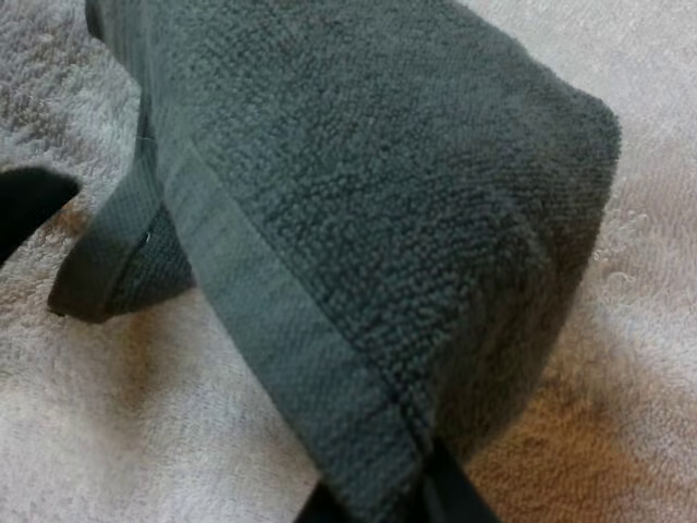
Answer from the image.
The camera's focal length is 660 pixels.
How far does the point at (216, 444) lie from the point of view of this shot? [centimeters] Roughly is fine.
25 cm

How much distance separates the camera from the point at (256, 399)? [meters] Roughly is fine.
0.25 m

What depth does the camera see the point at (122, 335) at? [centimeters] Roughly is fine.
26 cm

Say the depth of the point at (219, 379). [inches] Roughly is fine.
10 in

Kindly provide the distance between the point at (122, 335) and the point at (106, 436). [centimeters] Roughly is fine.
4 cm

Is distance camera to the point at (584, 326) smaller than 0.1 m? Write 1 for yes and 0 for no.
0

